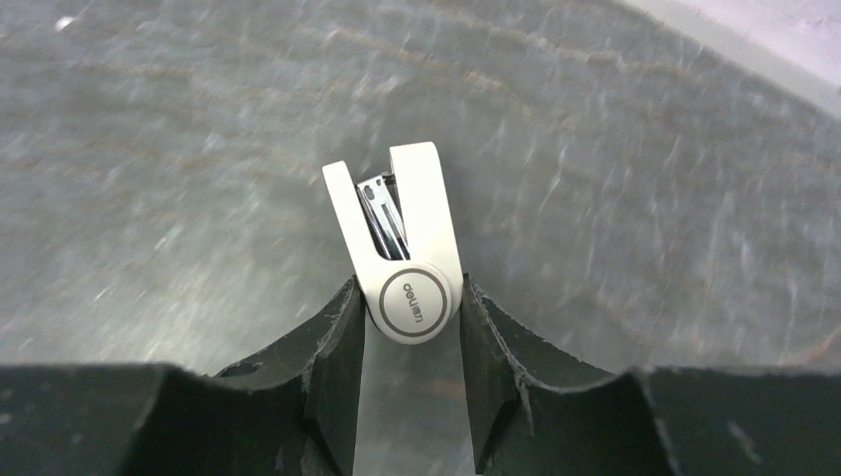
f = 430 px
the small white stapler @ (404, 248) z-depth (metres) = 0.141
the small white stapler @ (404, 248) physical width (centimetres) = 3.3
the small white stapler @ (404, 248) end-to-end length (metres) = 0.058
